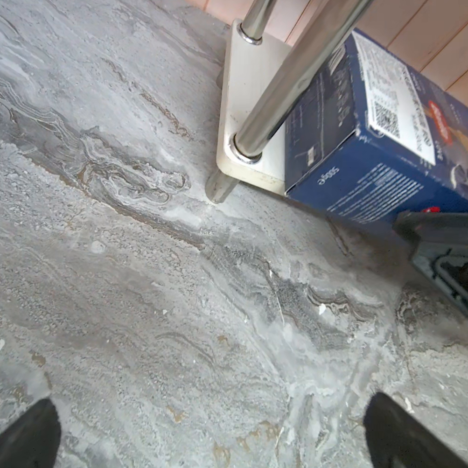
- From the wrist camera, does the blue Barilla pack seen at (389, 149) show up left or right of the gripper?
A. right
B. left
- A. right
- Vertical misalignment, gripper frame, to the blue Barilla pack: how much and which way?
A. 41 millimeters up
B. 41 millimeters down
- A. 41 millimeters up
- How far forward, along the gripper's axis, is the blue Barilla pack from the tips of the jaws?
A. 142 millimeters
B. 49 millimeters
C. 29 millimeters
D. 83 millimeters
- A. 142 millimeters
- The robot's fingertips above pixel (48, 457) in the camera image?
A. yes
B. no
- A. yes
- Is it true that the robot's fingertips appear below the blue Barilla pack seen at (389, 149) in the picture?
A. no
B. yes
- B. yes
